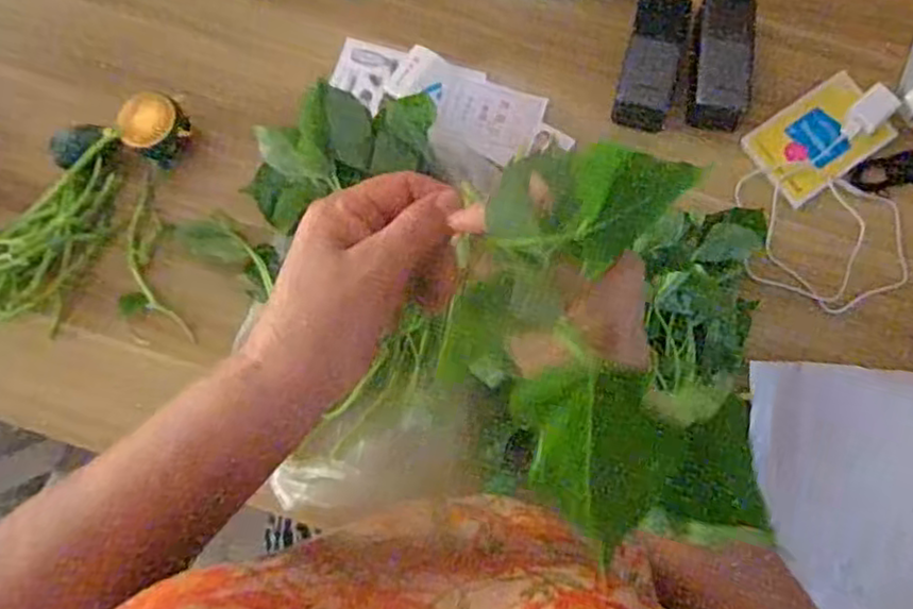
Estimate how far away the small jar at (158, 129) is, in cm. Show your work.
Endpoints: (119, 108), (189, 144)
True size: about 7.5 cm
Size in the image = sqrt((189 - 119)^2 + (144 - 108)^2) = 79 px
Focal length: about 720 px
Distance = focal length * true size / size in the image = 720 * 7.5 / 79 = 68.4 cm
